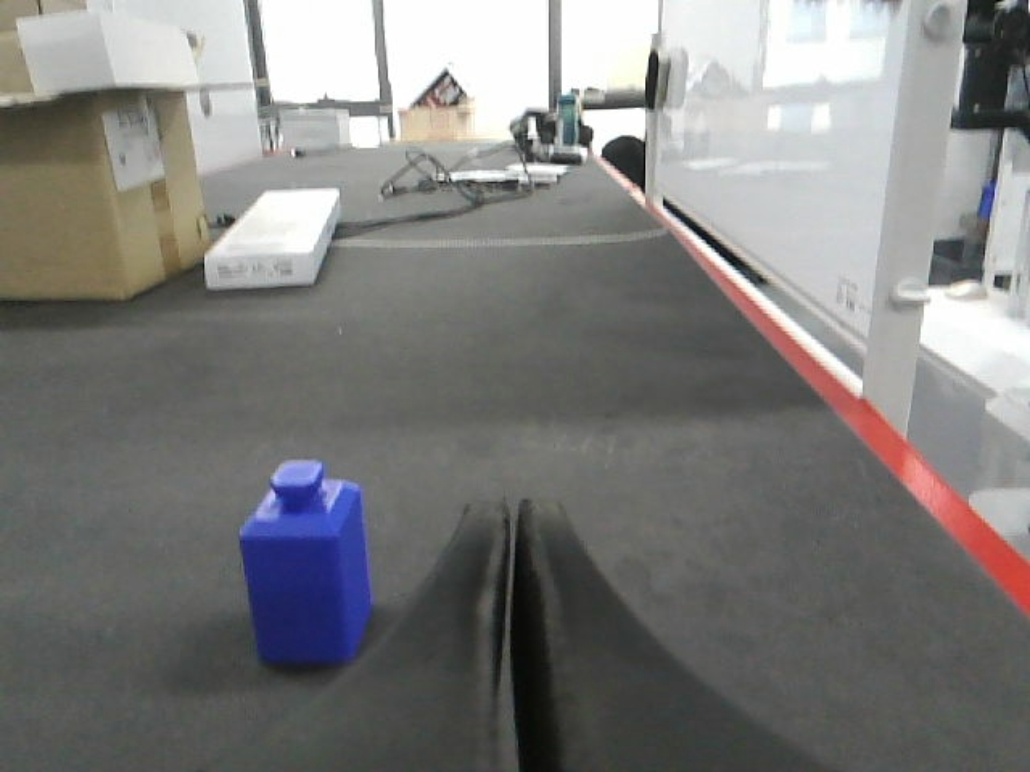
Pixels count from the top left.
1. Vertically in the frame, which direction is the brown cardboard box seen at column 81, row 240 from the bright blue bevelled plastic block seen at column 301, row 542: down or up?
up
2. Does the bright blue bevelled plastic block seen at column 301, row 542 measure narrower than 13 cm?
yes
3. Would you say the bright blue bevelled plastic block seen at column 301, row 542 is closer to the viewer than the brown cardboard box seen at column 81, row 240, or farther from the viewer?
closer
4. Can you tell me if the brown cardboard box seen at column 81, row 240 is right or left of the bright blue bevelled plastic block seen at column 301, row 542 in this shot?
left
